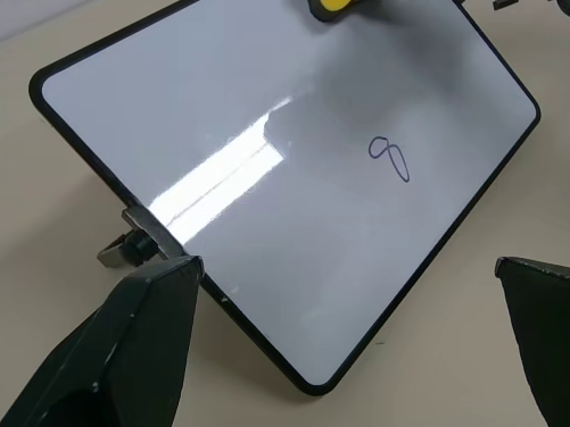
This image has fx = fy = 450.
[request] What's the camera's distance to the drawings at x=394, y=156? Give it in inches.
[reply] 10.5 inches
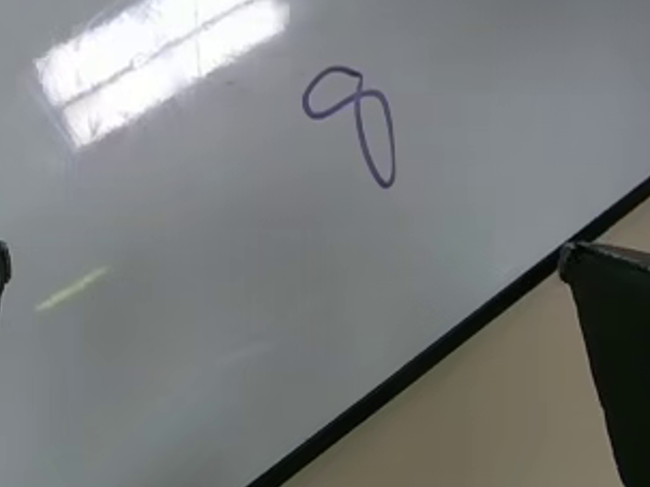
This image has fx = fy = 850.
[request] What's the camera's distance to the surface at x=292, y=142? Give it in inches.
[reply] 8.1 inches
